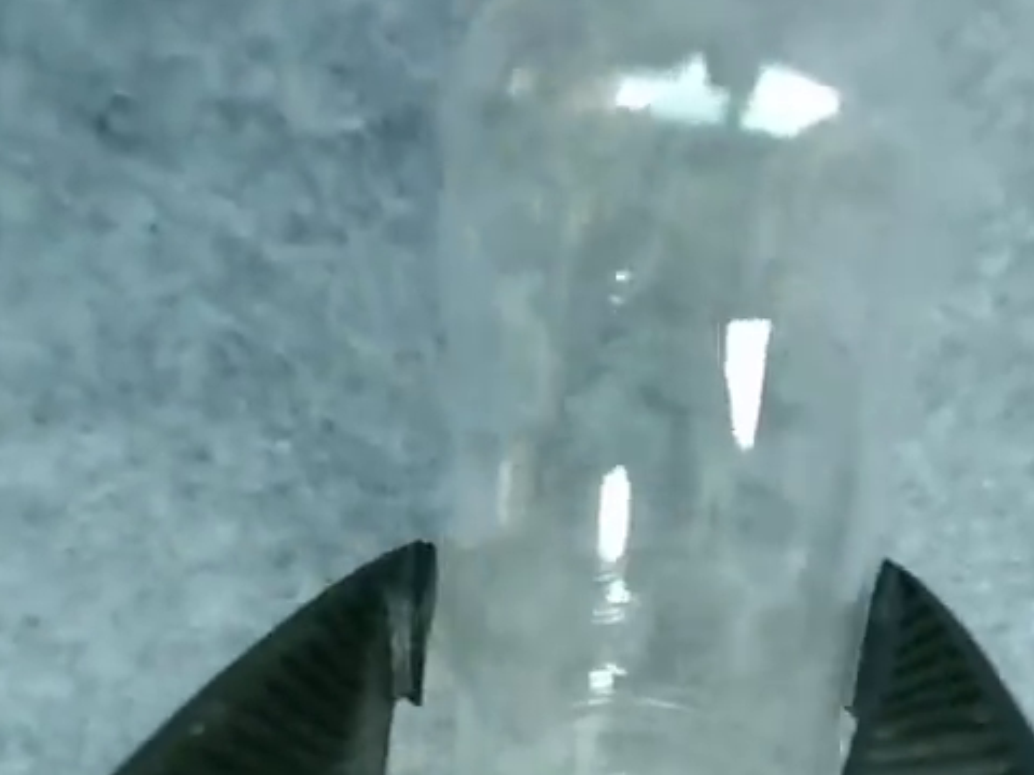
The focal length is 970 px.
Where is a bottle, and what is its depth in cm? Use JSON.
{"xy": [688, 246], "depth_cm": 10.6}
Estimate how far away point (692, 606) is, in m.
0.122
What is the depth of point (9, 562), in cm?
12.6
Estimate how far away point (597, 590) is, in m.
0.120
